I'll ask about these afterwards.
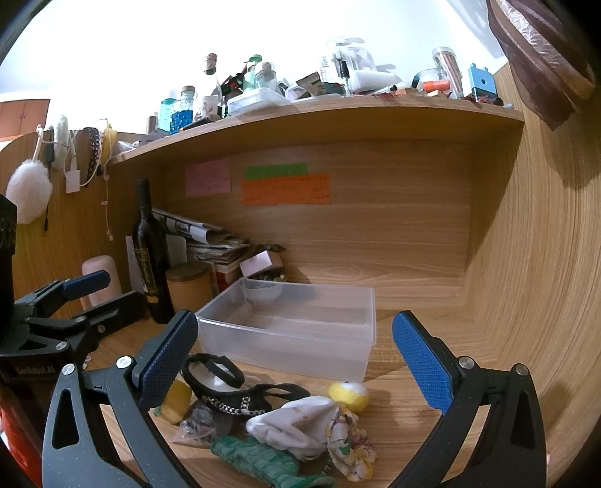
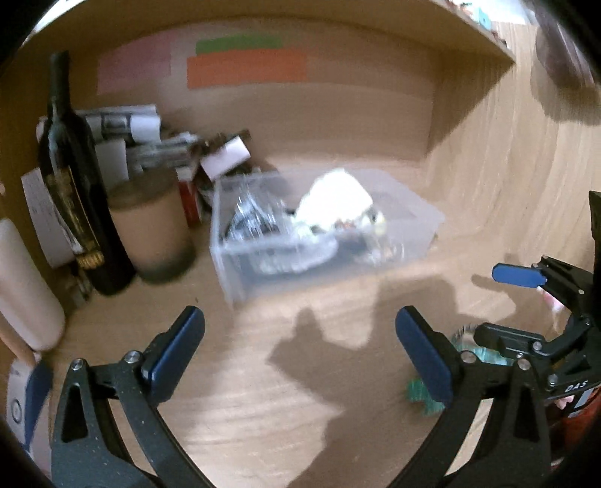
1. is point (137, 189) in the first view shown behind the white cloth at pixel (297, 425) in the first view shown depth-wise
yes
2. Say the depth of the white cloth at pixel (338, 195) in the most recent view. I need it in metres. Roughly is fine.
It's 0.23 m away.
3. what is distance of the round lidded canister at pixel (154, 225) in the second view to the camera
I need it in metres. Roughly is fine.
Estimated at 0.19 m.
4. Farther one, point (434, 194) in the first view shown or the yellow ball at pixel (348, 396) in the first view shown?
Point (434, 194) in the first view shown is more distant.
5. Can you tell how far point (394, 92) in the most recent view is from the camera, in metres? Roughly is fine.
I'd say 0.37 m.
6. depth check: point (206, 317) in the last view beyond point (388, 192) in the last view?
no
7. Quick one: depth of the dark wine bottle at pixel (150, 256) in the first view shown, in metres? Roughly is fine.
Depth: 0.37 m.
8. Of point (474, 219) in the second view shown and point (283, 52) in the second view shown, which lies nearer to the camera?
It's point (283, 52) in the second view shown.
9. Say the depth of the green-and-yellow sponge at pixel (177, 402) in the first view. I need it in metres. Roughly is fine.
Around 0.17 m.
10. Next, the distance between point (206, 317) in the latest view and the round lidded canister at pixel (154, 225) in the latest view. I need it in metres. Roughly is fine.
Looks like 0.10 m.
